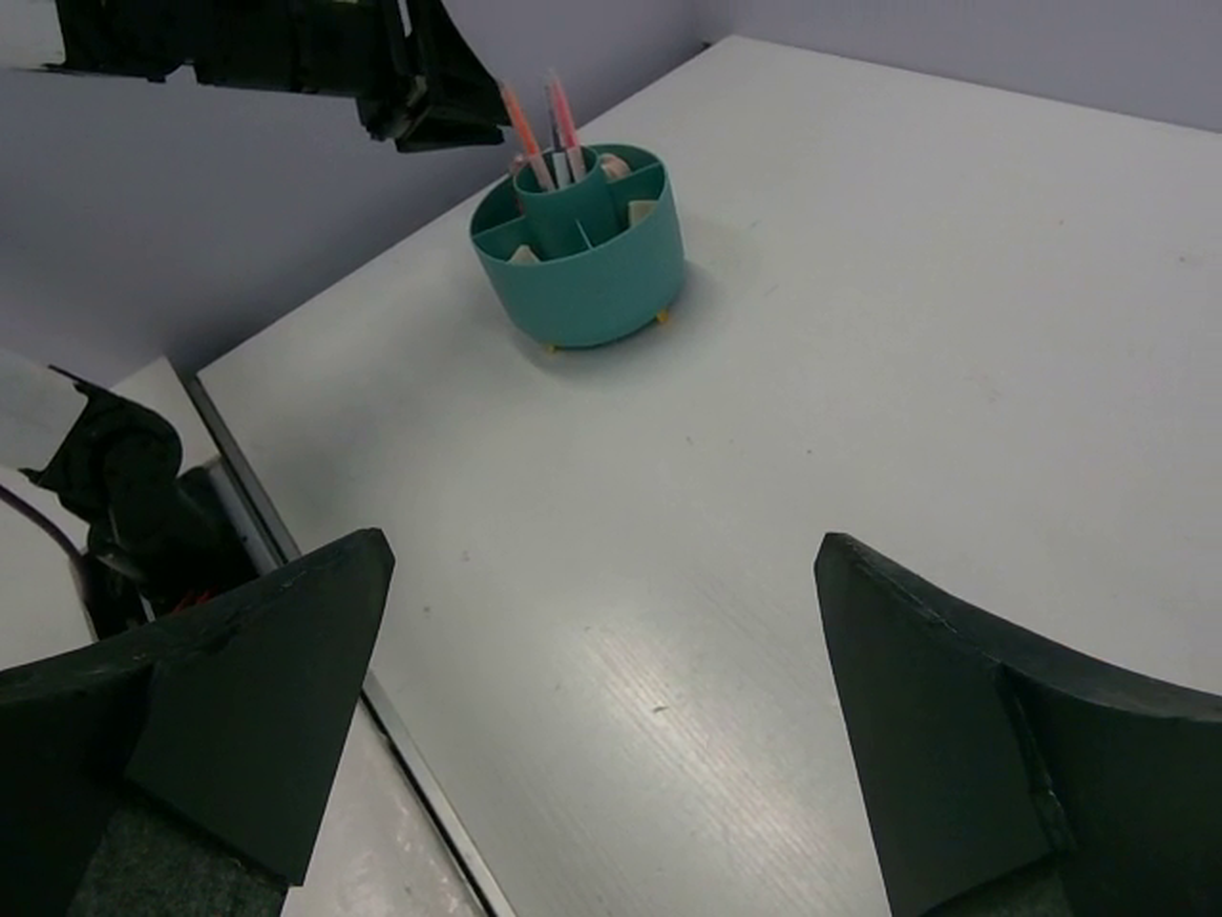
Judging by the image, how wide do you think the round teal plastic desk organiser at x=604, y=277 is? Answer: about 137 mm
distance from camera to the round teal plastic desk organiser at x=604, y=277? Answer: about 500 mm
